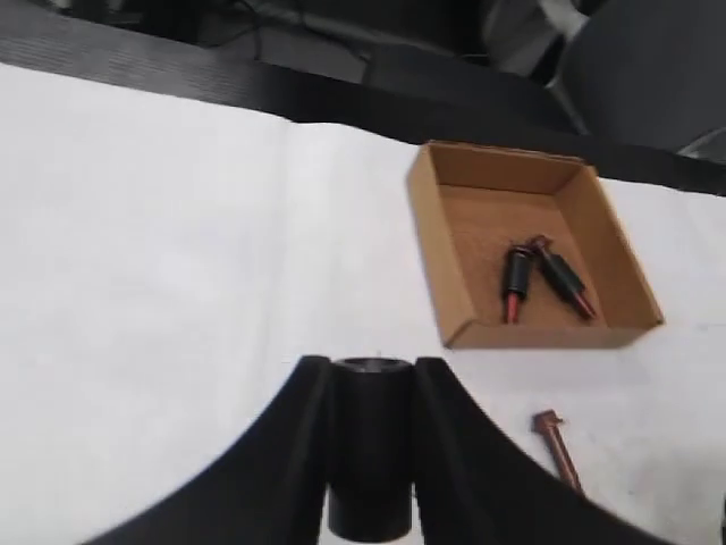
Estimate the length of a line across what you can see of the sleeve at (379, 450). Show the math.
Physical span ≈ 1.5 cm
Opposite edges: (332, 449), (411, 451)
Span in pixels = √((411 - 332)² + (451 - 449)²) = 79 px
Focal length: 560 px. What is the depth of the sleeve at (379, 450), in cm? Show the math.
Depth = focal length × physical span / span in pixels = 560 × 1.5 / 79 = 10.6 cm
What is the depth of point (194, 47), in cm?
47.0
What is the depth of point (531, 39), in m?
1.654
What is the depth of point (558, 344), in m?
0.385
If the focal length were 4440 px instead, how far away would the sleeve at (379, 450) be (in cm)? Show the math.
Depth = focal length × physical span / span in pixels = 4440 × 1.5 / 79 = 84.3 cm
